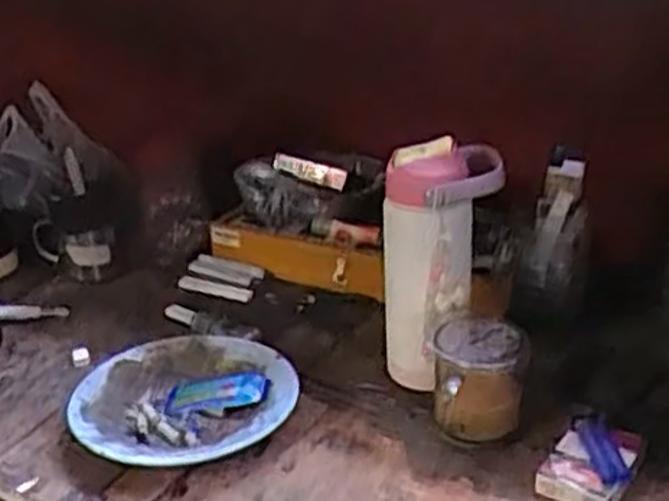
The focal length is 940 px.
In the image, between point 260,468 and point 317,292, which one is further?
point 317,292

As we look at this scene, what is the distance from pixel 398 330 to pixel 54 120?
63.4 centimetres

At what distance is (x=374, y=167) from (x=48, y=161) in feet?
1.362

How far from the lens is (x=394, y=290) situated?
2.849 feet

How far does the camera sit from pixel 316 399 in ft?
2.822

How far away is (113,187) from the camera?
1206 mm

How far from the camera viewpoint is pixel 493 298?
97.7 centimetres

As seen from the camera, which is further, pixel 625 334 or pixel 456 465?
pixel 625 334

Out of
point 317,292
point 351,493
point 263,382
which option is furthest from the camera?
point 317,292

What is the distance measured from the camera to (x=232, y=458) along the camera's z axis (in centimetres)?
75.8

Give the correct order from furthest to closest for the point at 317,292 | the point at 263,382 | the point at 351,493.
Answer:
the point at 317,292
the point at 263,382
the point at 351,493

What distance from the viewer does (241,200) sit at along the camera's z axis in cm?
111.8

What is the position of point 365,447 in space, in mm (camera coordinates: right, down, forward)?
(26, 169, 805)

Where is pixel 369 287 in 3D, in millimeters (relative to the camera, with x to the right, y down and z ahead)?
(38, 40, 1029)

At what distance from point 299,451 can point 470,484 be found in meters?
0.147

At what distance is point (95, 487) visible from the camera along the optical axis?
29.55 inches

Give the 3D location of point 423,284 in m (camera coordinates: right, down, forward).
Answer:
(0.078, 0.030, 0.833)

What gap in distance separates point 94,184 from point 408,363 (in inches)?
21.49

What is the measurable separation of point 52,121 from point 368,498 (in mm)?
750

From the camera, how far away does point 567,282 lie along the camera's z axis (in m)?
0.918

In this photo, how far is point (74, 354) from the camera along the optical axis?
0.943m

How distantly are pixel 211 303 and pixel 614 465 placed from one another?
498mm

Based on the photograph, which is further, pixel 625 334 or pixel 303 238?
pixel 303 238
